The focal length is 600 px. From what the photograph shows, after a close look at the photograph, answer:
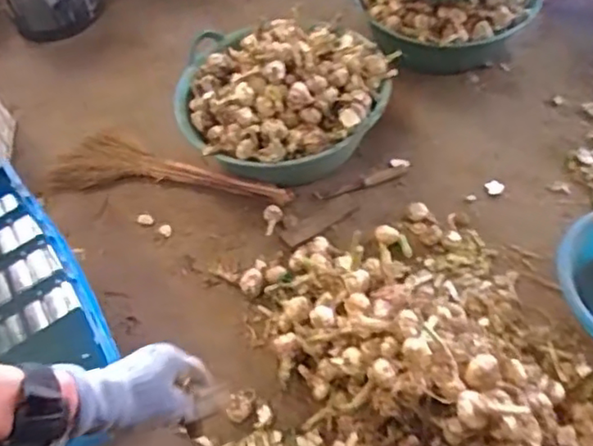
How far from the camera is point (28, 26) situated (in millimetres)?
2192

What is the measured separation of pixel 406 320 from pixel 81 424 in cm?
82.9

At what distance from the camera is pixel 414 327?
3.795 ft

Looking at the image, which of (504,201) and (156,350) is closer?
(156,350)

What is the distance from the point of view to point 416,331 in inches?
45.24

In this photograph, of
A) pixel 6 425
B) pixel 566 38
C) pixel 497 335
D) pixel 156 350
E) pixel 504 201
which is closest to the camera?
pixel 6 425

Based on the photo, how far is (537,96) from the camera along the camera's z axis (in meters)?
1.84

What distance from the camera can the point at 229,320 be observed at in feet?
4.68

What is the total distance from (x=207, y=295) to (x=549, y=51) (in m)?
1.37

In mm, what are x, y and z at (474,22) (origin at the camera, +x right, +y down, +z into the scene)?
(518, -583, 1743)

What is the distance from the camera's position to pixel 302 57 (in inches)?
59.27

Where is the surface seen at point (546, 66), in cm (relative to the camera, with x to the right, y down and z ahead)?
(80.3, -50.1, 192.2)

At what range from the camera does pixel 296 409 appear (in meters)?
1.29

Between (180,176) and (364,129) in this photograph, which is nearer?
(364,129)

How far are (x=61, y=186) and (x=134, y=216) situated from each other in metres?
0.26

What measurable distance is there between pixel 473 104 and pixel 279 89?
64.0cm

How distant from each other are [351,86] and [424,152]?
0.29 m

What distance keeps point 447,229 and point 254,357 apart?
0.58 metres

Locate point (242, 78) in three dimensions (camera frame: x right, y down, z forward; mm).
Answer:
(-137, -370, 1533)

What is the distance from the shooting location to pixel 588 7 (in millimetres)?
2044

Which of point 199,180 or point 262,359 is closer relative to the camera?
point 262,359

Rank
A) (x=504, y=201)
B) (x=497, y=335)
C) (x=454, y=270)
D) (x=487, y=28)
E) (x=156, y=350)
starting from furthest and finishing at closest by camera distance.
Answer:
(x=487, y=28)
(x=504, y=201)
(x=454, y=270)
(x=497, y=335)
(x=156, y=350)

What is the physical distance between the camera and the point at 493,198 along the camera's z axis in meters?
1.59
